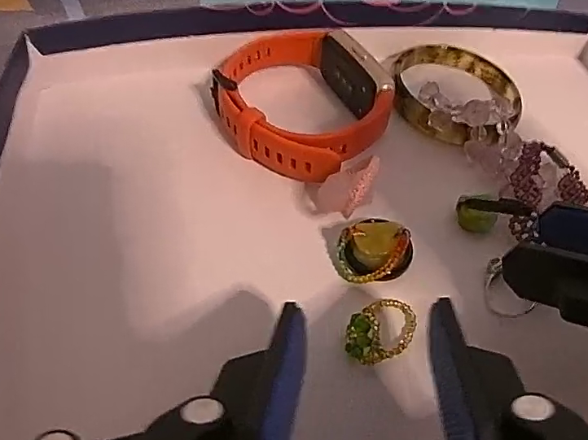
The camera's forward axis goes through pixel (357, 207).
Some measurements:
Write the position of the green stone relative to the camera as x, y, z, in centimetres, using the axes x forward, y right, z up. (14.3, 0.4, -4.3)
